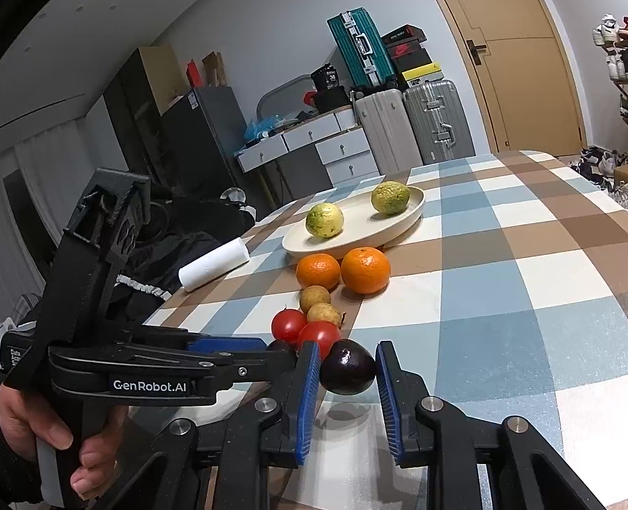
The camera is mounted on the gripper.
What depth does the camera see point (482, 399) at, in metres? 0.114 m
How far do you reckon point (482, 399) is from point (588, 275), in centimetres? 13.6 cm
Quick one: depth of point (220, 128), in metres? 2.162 m
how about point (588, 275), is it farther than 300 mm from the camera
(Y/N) N
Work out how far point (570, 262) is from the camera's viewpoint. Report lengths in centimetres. 15.9 cm
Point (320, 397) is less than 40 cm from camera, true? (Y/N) Y
